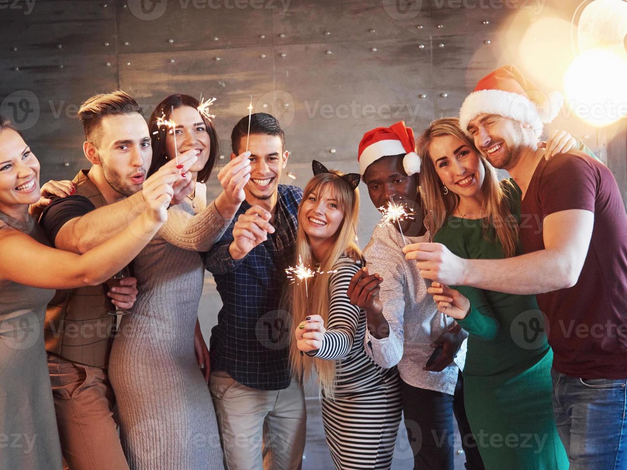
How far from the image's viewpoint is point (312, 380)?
3.86 meters

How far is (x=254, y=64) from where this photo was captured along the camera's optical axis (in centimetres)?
402

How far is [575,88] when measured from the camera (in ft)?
10.8

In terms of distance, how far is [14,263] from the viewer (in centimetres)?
172

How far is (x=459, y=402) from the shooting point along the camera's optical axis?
226cm

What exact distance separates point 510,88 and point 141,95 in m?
2.75

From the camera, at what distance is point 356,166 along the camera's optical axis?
4001mm

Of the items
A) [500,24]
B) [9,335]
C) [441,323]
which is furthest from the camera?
[500,24]

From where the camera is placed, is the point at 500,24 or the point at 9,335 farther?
the point at 500,24

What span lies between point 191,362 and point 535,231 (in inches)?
49.7

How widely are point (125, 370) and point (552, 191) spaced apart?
4.86 feet

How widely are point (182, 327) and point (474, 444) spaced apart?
1.17 metres

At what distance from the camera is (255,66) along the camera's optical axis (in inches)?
158

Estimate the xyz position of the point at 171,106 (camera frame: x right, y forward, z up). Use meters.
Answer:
(-0.56, 2.36, 0.50)

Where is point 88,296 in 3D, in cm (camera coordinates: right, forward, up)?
(-78, 209, -21)

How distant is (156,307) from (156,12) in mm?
2622

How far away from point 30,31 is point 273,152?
8.78 feet

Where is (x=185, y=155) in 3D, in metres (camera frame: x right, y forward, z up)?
(-0.36, 1.70, 0.23)

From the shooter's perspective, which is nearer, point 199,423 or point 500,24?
point 199,423

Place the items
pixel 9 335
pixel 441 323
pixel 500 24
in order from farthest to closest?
pixel 500 24 > pixel 441 323 > pixel 9 335

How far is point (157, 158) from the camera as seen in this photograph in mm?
2303

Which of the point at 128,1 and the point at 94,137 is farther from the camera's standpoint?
the point at 128,1

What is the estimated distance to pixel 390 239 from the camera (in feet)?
7.52
